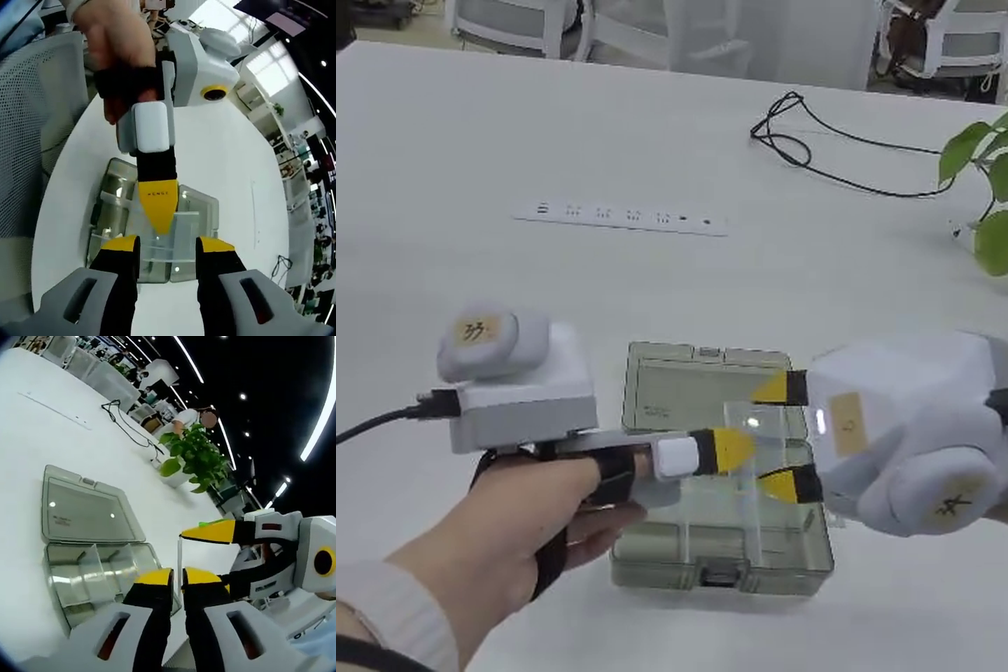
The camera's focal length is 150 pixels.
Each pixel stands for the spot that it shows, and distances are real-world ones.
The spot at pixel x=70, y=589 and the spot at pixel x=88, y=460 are 26.8 cm apart.
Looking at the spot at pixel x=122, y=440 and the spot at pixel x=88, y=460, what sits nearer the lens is the spot at pixel x=88, y=460.
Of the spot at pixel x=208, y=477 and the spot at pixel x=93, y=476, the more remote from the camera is the spot at pixel x=208, y=477.
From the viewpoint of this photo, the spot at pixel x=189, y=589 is 7.5 cm away.
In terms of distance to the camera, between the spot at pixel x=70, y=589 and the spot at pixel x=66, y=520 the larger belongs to the spot at pixel x=66, y=520.
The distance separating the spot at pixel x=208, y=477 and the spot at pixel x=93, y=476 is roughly 47.3 cm.
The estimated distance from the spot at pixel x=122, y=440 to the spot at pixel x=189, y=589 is 59.4 cm.
